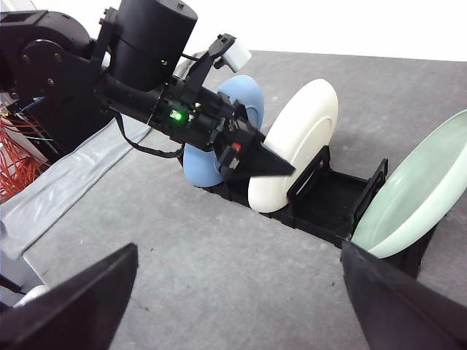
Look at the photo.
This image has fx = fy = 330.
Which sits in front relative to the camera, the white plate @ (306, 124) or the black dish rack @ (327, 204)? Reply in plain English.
Pretty sure it's the white plate.
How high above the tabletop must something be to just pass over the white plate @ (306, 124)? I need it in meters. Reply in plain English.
It reaches 0.194 metres.
